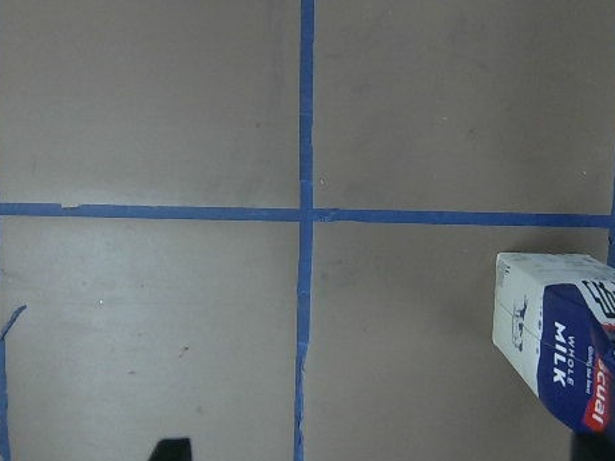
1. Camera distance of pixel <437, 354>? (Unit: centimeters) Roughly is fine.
49
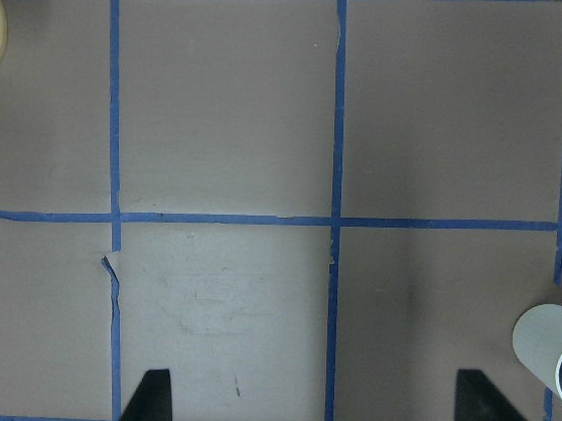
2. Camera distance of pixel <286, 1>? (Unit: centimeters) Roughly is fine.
49
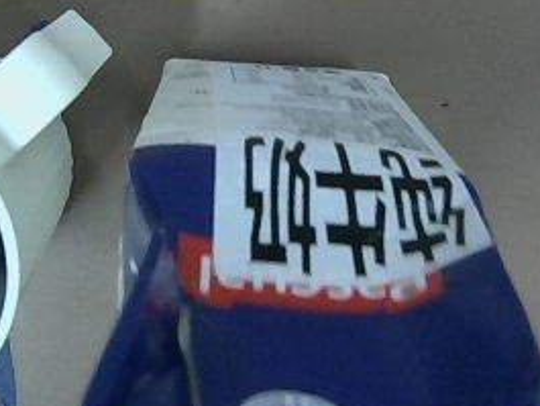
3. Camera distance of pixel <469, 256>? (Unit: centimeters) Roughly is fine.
18
